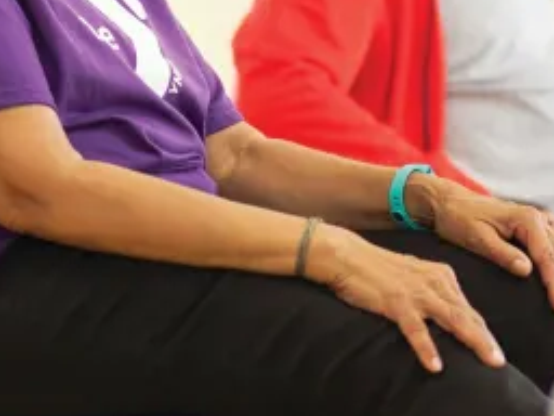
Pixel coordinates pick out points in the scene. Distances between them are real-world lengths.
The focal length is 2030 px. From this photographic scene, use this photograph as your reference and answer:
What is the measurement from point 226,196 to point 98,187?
1.39ft

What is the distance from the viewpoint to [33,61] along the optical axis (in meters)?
1.56

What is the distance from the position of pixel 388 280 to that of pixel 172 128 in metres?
0.32

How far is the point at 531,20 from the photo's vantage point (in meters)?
2.49

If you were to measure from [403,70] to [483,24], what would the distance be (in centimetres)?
14

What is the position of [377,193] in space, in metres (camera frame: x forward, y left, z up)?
(1.87, -0.09, 0.01)

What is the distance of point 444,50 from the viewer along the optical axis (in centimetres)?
242

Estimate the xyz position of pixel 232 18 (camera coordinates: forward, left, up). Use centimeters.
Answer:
(816, 18, 76)

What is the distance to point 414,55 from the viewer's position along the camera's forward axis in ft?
7.87

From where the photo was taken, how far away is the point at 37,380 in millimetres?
1536

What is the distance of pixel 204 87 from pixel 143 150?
0.21 m

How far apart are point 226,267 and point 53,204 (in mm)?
142

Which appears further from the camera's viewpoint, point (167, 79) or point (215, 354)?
point (167, 79)

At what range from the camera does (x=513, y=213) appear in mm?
1771

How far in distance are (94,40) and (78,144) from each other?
92 millimetres

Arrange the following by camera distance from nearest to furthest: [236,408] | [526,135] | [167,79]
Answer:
[236,408], [167,79], [526,135]

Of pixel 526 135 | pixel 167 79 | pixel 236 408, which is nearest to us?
pixel 236 408

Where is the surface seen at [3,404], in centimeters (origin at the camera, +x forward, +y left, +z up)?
(155, 21, -15)

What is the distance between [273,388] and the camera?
59.1 inches

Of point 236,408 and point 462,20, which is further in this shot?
point 462,20

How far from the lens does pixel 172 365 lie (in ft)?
4.99

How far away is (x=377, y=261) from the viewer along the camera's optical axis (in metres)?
1.54

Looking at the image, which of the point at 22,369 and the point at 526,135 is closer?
the point at 22,369
